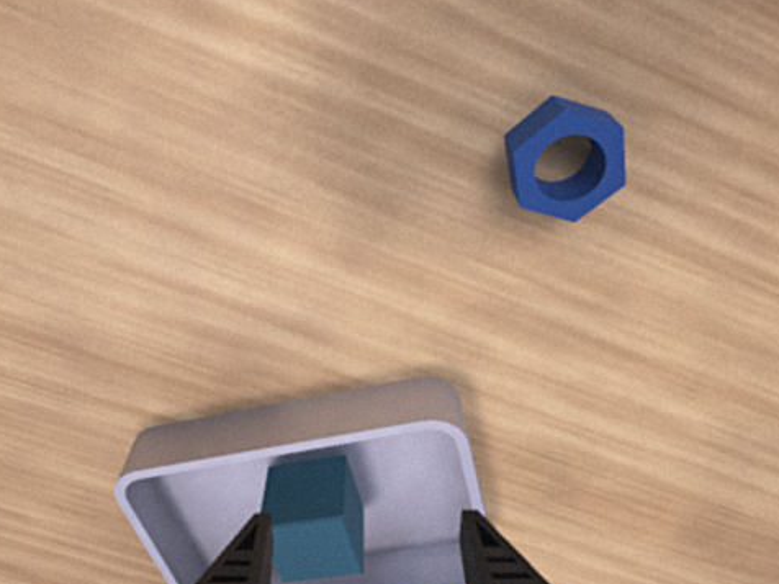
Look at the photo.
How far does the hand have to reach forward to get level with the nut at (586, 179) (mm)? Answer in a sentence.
Along the gripper's pointing direction, the nut at (586, 179) lies ahead of the fingertips by 82 mm.

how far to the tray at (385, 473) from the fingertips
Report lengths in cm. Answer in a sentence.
The tray at (385, 473) is located 11.7 cm from the end effector's fingertips.

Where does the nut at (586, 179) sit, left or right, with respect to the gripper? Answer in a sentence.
To bring the tool in line with the nut at (586, 179), nudge it right.

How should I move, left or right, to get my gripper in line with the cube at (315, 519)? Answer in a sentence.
Relative to the gripper, the cube at (315, 519) is on the left.

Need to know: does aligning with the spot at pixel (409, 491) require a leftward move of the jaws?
No.

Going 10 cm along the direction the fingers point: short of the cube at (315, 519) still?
No.

